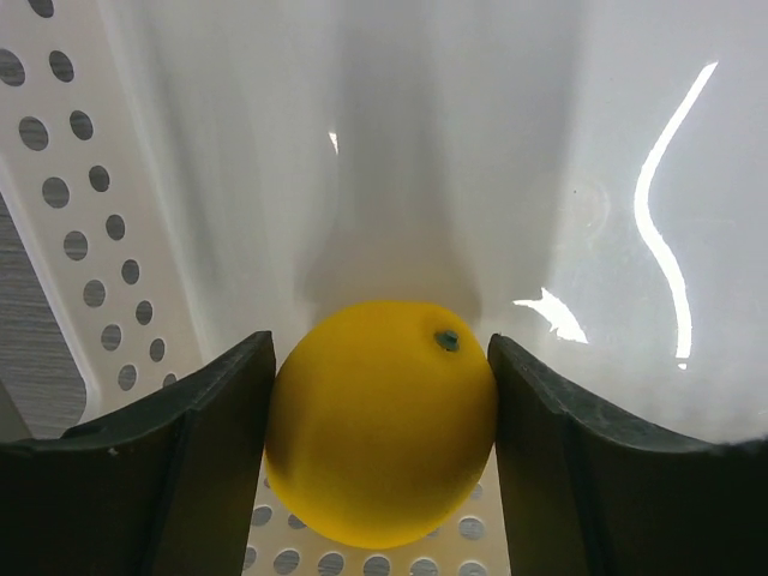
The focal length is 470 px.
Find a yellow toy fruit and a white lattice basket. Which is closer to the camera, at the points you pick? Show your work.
Yellow toy fruit: at (382, 426), depth ~ 11.1 cm
White lattice basket: at (228, 168), depth ~ 15.0 cm
Depths: 11.1 < 15.0
Closer to the camera: yellow toy fruit
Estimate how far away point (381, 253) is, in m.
0.156
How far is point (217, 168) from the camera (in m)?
0.150
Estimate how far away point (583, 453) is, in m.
0.073
